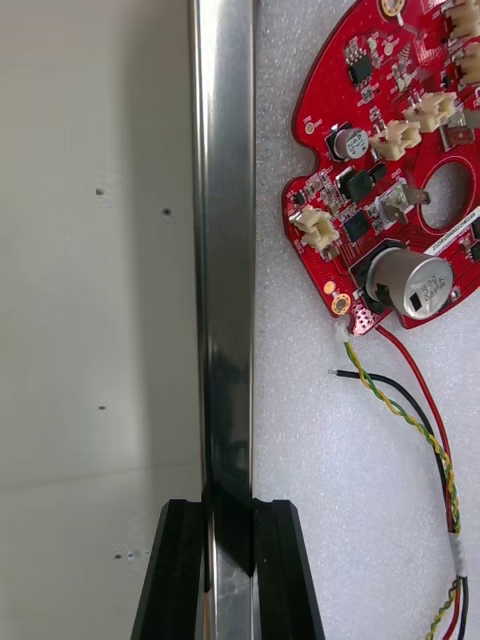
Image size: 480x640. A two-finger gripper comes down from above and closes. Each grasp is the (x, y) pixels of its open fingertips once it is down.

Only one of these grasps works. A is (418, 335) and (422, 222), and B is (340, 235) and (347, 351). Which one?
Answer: A

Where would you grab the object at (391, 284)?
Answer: [[387, 343], [433, 220]]

